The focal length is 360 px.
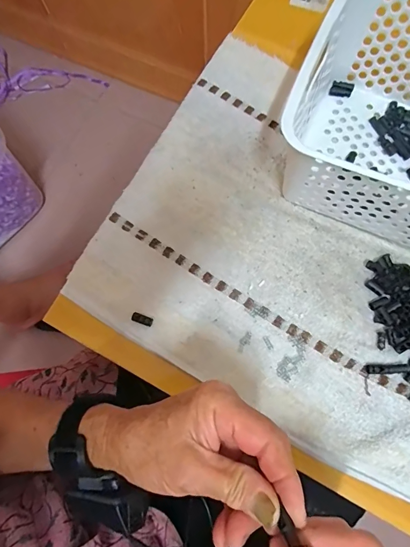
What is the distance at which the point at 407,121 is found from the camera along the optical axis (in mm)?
414

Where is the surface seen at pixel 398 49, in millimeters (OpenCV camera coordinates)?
(201, -233, 376)

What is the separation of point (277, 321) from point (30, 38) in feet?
4.057

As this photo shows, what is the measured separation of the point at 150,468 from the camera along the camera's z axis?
22.0 cm

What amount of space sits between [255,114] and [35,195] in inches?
25.58

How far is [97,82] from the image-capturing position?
101.8 centimetres

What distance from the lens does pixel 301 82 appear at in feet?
0.989

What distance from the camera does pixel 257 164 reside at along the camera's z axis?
413 millimetres

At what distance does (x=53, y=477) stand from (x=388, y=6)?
21.30 inches

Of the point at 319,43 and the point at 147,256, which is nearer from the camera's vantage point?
the point at 319,43

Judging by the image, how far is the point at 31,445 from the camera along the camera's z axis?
27.6 cm

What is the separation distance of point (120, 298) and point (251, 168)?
20.5 centimetres

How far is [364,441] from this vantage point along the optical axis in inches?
13.07

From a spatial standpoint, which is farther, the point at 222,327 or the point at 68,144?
the point at 68,144

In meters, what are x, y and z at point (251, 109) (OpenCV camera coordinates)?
(0.056, -0.194, 0.430)

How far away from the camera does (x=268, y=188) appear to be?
0.403 metres

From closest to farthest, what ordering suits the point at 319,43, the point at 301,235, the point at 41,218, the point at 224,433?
the point at 224,433, the point at 319,43, the point at 301,235, the point at 41,218

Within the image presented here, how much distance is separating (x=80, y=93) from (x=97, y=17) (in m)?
0.335

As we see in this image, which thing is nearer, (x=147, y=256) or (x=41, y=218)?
(x=147, y=256)

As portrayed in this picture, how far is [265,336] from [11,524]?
0.850ft

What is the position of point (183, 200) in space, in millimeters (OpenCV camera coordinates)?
(-24, -81, 403)

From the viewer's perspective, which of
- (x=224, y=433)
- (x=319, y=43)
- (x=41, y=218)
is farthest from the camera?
(x=41, y=218)

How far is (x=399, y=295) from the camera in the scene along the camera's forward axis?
1.188 ft
